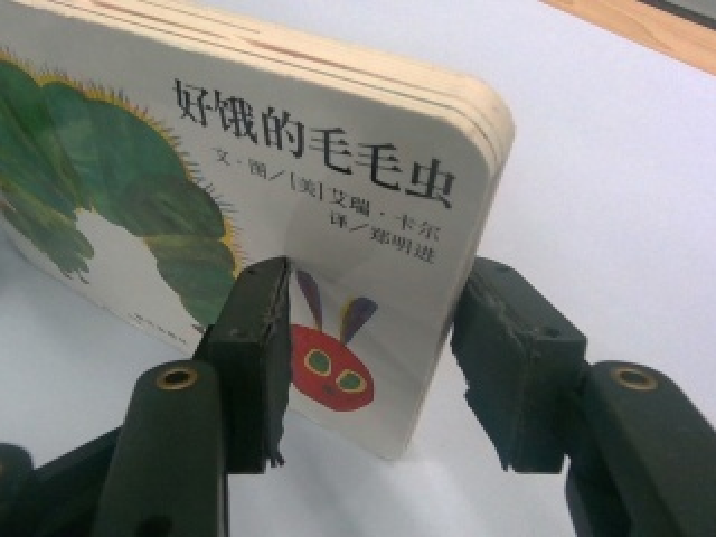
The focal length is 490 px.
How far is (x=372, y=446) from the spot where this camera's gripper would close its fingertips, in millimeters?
69

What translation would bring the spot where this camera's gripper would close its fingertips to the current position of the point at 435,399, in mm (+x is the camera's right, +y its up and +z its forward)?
(25, -40, 60)

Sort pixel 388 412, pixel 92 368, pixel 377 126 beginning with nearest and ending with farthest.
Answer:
1. pixel 377 126
2. pixel 388 412
3. pixel 92 368

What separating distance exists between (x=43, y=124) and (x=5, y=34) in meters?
0.019

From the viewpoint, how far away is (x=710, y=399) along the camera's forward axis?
6.86 inches

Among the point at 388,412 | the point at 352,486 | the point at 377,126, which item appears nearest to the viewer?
the point at 377,126

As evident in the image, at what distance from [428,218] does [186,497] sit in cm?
4.7

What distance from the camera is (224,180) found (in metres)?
0.085

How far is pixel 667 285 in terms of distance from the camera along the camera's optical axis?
0.668 feet

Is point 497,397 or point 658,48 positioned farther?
point 658,48

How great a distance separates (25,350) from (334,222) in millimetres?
167

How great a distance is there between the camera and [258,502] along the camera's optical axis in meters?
0.151

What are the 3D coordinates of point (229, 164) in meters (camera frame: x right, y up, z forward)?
(-0.022, 0.018, 0.082)

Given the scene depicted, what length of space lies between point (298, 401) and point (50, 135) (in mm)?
106

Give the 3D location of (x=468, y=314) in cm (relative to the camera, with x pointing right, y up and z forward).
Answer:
(2.0, -0.8, 8.8)

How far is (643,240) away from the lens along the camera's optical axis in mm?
218

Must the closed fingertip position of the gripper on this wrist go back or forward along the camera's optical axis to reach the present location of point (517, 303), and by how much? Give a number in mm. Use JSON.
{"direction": "back", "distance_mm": 32}

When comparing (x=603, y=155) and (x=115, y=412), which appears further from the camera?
(x=603, y=155)

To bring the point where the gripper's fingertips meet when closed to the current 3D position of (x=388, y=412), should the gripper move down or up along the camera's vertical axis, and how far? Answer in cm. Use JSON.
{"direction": "down", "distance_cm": 3.1}

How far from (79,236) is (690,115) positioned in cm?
30.4

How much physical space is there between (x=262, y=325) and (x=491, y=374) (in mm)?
38

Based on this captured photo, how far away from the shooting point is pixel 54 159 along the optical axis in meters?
0.115

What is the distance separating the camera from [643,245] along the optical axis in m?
0.216

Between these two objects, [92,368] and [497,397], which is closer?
[497,397]

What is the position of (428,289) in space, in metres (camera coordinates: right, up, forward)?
(0.012, -0.004, 0.082)

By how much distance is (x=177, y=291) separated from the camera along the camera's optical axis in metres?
0.142

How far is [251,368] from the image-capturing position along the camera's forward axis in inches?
2.75
